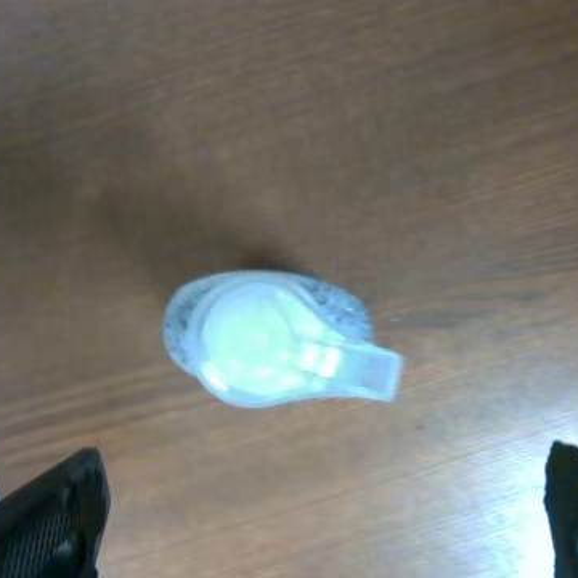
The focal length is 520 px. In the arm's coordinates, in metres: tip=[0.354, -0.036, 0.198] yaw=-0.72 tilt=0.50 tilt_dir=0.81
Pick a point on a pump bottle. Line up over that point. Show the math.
Pump bottle: pixel (265, 336)
Spot straight below the gripper: (302, 400)
Offset right in the image ≈ -0.013 m
Offset up in the image ≈ 0.024 m
Image right, in the arm's axes = (cos(yaw), sin(yaw)) = (cos(-0.72), sin(-0.72)) = (0.752, -0.659)
Image up, in the arm's axes = (-sin(yaw), cos(yaw)) = (0.659, 0.752)
Move = offset right × image right + offset up × image up = -0.013 × (0.752, -0.659) + 0.024 × (0.659, 0.752) = (0.006, 0.027) m
New position = tip + move = (0.354, -0.036) + (0.006, 0.027) = (0.360, -0.009) m
Distance to move = √(0.006² + 0.027²) = 0.028 m
Lined up before the move (within 0.02 m)? 0.028 ≥ 0.02, so no
